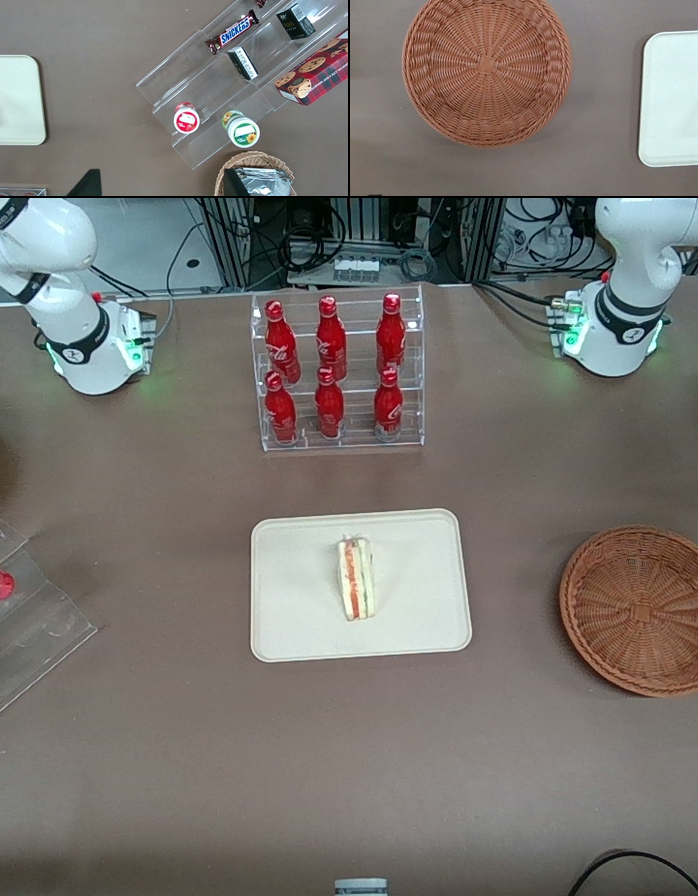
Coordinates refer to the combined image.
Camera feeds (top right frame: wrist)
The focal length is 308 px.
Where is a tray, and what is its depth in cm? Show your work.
Position in the image: (680, 97)
Edge pixels: (694, 31), (694, 164)
Apparent size = 164 − 31 = 133 px
Real size ≈ 26.5 cm
Depth = focal length × real size ÷ apparent size = 308 × 26.5 ÷ 133 = 61.4 cm
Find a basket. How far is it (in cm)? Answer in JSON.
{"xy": [485, 62], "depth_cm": 57.1}
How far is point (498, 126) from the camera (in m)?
0.59
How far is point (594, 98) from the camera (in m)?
0.59
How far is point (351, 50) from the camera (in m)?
0.58
